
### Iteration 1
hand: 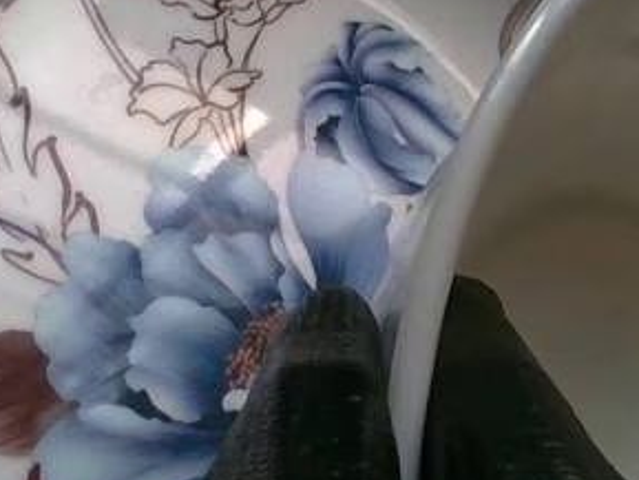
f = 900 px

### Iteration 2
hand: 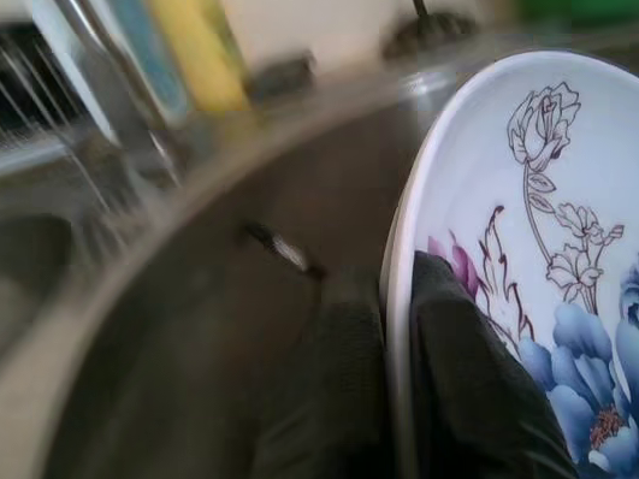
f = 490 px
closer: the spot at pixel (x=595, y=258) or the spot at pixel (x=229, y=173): the spot at pixel (x=595, y=258)
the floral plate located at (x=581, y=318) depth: 5.5 inches
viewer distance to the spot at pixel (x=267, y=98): 15.8 inches
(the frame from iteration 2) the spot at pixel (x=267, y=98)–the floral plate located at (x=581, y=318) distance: 12.6 inches
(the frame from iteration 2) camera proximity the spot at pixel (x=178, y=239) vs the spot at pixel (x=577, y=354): the spot at pixel (x=577, y=354)
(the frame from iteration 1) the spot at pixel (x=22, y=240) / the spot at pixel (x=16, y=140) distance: 0.6 inches
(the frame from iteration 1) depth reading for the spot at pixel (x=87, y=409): 4.8 inches
